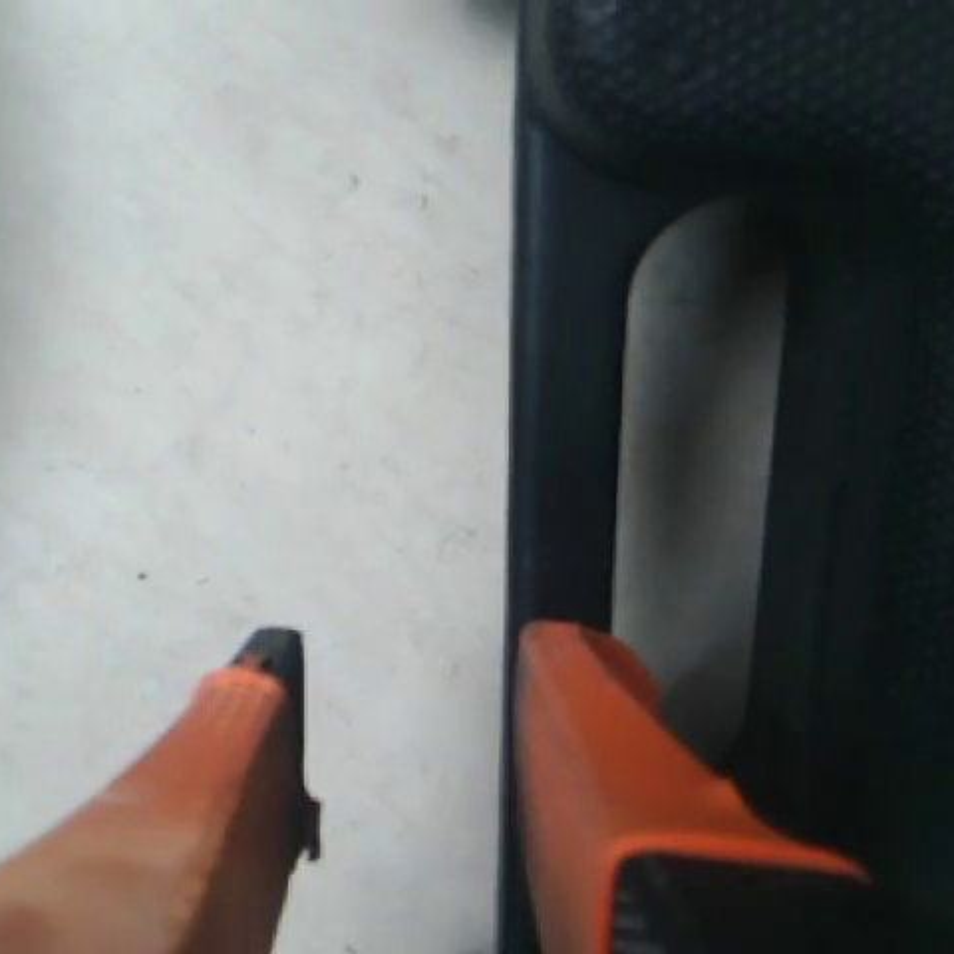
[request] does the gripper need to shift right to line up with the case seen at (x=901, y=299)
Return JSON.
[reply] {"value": true}
